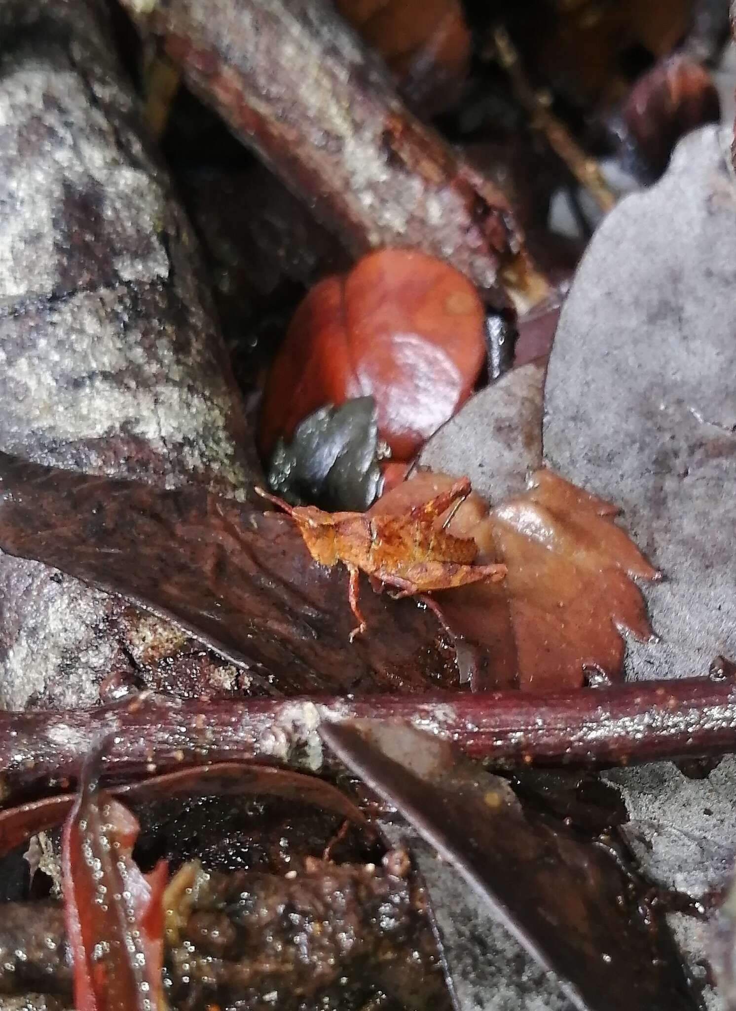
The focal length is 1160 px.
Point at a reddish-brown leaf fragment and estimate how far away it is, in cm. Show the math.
Pixel: (542, 582)
Edge pixels: (427, 473), (621, 673)
Apparent span = √((621 − 427)² + (673 − 473)²) = 279 px
Real span ≈ 2.3 cm
Distance = focal length × real span ÷ apparent span = 1160 × 2.3 ÷ 279 = 9.6 cm
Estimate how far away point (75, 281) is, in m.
0.109
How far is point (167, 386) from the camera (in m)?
0.109
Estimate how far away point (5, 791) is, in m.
0.079
